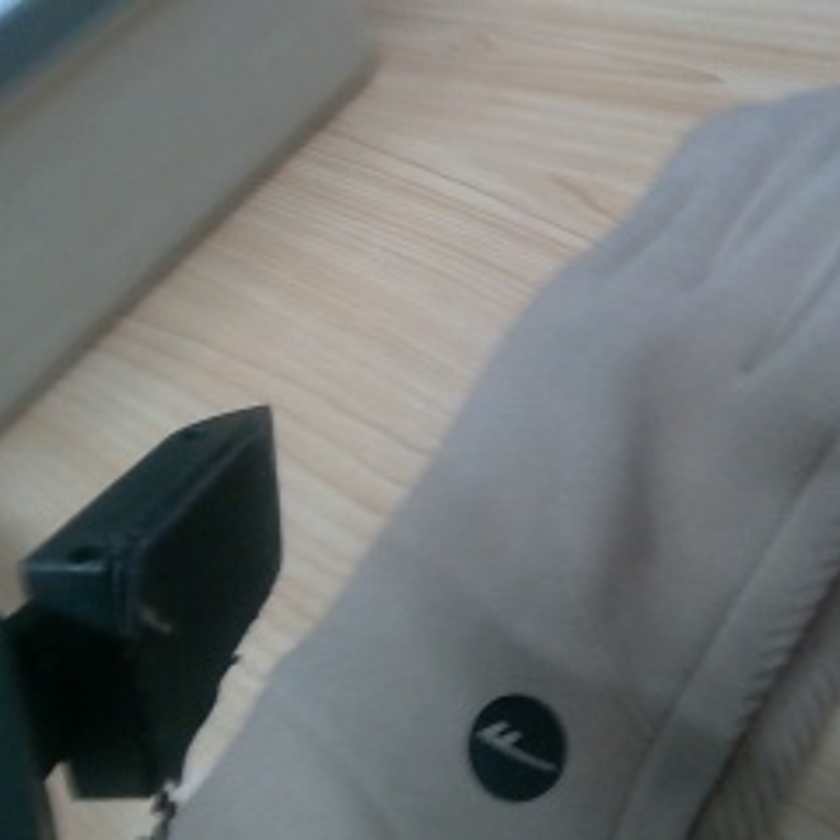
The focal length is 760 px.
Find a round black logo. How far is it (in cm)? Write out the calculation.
Pixel: (519, 743)
Opposite edges: (470, 749), (565, 749)
Size in pixels = 565 - 470 = 95 px
Actual size ≈ 1.5 cm
Depth = focal length * actual size / size in pixels = 760 * 1.5 / 95 = 12.0 cm
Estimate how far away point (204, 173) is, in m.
0.258
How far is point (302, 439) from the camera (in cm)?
20.5
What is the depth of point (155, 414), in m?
0.226
